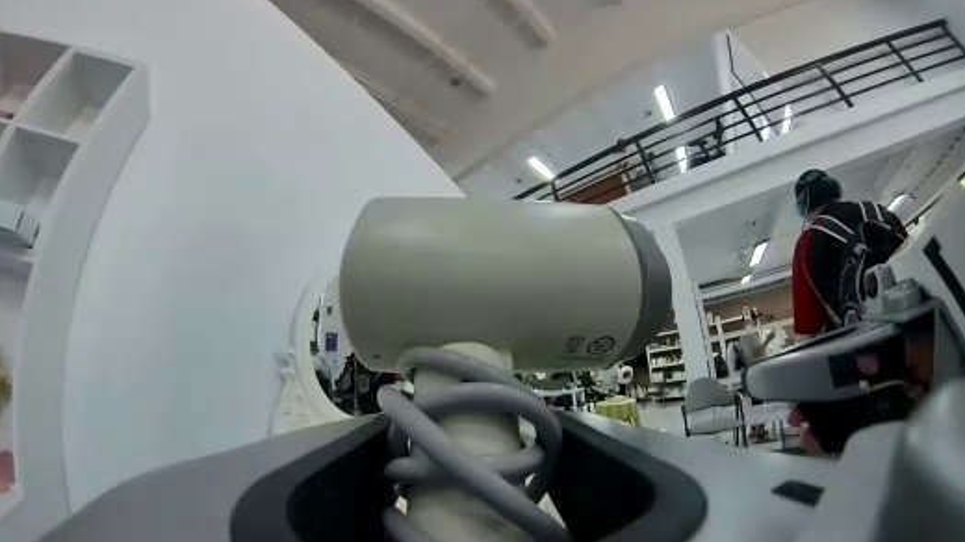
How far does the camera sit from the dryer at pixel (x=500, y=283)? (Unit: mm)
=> 104
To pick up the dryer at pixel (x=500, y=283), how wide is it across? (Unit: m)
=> 0.060
